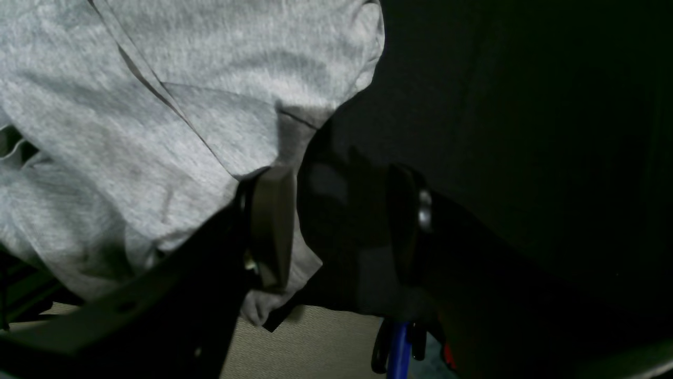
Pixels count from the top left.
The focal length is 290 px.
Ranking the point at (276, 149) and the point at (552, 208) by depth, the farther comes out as the point at (552, 208).
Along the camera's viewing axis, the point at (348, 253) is 9.0 in out.
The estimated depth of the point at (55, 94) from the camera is 6.1 in.
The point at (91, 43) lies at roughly 6.1 in from the camera.
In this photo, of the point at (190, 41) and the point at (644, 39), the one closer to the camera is the point at (190, 41).
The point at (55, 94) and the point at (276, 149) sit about 4.8 in from each other.
